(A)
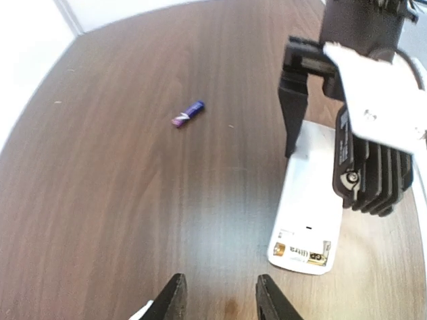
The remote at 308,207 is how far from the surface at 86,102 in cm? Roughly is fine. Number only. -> 37
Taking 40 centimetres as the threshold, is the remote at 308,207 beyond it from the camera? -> no
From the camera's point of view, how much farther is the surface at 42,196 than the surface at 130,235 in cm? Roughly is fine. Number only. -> 5
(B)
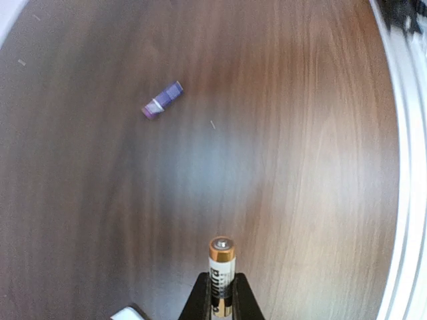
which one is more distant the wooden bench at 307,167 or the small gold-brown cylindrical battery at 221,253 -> wooden bench
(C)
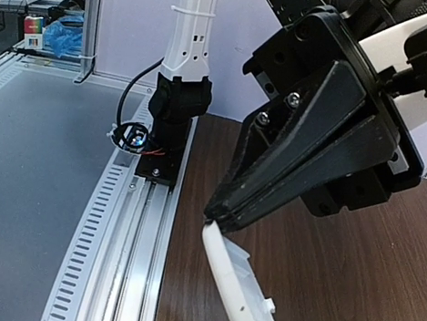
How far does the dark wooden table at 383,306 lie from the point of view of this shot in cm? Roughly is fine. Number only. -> 39
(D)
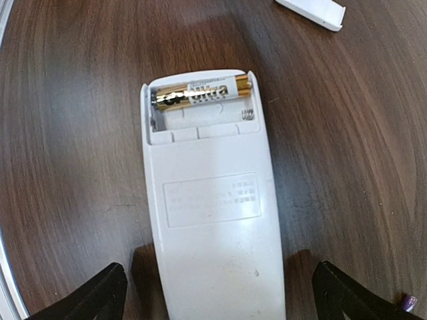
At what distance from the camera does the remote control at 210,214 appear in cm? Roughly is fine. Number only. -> 9
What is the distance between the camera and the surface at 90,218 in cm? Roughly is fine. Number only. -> 10
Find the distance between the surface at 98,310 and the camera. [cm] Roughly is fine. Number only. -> 6
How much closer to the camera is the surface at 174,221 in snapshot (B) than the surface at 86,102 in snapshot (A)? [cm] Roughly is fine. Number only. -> 15
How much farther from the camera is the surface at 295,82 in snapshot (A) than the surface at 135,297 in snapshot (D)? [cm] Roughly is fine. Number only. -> 5
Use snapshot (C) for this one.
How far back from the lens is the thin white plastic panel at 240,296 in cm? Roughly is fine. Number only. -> 8
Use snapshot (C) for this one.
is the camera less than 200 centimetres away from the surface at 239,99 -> yes
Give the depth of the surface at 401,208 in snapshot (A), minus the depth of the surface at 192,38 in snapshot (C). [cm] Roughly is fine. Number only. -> -24
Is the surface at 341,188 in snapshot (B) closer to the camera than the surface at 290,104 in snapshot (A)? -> no
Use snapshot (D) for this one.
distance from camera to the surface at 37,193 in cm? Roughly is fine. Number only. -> 10
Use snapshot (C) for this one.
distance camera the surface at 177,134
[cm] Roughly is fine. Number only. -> 53
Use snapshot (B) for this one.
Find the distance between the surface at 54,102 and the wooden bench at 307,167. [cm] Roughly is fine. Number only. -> 30
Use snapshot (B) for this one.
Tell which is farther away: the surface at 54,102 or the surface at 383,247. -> surface at 54,102
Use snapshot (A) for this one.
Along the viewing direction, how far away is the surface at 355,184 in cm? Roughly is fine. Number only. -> 7
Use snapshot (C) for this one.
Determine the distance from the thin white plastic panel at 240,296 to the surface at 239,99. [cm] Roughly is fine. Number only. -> 69
